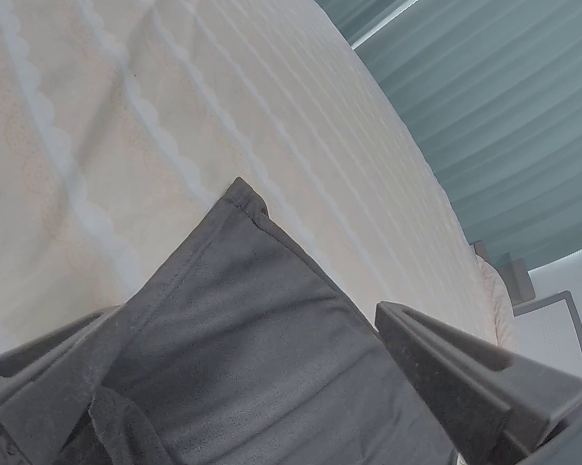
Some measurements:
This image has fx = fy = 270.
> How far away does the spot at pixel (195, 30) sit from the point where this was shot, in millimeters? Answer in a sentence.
Its depth is about 243 mm.
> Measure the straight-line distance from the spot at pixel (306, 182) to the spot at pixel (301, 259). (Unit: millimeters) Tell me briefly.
Estimated: 105 mm.
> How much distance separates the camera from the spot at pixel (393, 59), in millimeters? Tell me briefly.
Roughly 1171 mm from the viewpoint.
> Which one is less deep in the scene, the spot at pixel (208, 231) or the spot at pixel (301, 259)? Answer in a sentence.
The nearer one is the spot at pixel (208, 231).
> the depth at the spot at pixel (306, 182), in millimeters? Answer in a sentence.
I'd say 304 mm.
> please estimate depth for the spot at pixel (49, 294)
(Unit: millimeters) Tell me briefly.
100 mm, roughly.
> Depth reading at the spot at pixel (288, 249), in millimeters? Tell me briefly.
Around 228 mm.
